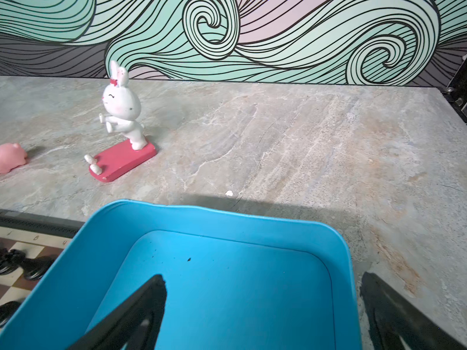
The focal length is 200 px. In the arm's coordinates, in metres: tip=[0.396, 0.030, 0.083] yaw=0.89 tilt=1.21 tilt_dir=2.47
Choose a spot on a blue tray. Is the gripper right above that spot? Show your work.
Blue tray: pixel (259, 278)
Where the gripper would land: (262, 315)
Offset right in the image ≈ -0.002 m
Offset up in the image ≈ 0.024 m
Image right, in the arm's axes = (cos(yaw), sin(yaw)) = (cos(0.89), sin(0.89)) = (0.629, 0.777)
Image up, in the arm's axes = (-sin(yaw), cos(yaw)) = (-0.777, 0.629)
Move = offset right × image right + offset up × image up = -0.002 × (0.629, 0.777) + 0.024 × (-0.777, 0.629) = (-0.020, 0.014) m
New position = tip + move = (0.396, 0.030) + (-0.020, 0.014) = (0.376, 0.044) m
Length of the move = √((-0.020)² + 0.014²) = 0.024 m
Lined up (within 0.02 m)? 0.024 ≥ 0.02, so no
